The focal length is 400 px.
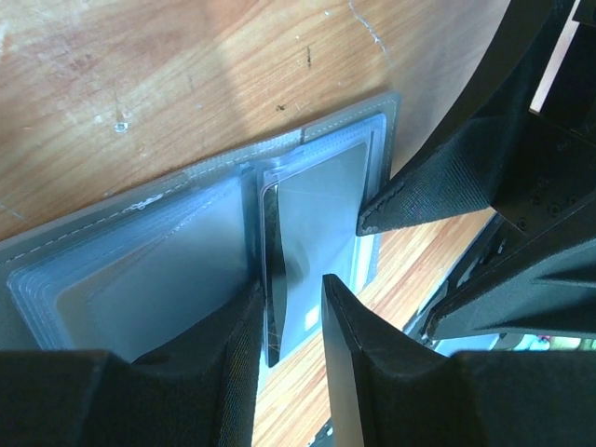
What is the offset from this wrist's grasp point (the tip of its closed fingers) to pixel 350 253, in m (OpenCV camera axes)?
(0.026, -0.006, 0.039)

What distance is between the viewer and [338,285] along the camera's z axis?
0.126m

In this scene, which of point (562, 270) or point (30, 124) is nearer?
point (30, 124)

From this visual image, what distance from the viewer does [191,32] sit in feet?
0.318

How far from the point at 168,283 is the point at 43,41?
66 millimetres

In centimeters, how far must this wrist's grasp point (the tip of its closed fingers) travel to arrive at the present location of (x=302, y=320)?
3.5

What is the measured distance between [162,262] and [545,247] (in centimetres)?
11.4

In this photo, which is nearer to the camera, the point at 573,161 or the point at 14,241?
the point at 14,241

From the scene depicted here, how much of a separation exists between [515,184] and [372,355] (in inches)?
5.86

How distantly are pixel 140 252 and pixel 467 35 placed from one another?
7.51 inches

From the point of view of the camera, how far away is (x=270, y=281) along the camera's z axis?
0.149 meters

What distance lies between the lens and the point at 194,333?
0.087 metres

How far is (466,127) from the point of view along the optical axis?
0.524 feet

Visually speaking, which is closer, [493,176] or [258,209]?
[258,209]

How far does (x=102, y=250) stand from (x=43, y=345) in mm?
26

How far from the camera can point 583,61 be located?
15.8 centimetres

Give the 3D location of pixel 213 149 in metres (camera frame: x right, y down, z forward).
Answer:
(-0.024, -0.021, 0.115)

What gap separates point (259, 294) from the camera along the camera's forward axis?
11.8 cm

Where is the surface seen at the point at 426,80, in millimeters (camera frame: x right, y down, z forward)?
(60, -67, 190)

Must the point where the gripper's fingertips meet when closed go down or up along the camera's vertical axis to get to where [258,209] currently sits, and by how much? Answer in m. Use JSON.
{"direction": "up", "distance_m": 0.025}

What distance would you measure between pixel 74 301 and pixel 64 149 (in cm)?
3.6

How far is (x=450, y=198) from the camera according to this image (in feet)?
0.603

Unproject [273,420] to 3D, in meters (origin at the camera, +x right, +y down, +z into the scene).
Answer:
(-0.013, 0.106, 0.215)

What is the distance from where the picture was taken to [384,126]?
0.572ft

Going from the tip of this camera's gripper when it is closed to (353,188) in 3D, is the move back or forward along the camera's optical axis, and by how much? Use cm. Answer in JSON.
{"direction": "forward", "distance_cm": 2.0}

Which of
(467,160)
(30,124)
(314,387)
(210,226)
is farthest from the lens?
(314,387)

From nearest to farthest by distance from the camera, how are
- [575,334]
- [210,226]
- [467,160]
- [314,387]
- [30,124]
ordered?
[30,124] → [210,226] → [575,334] → [467,160] → [314,387]
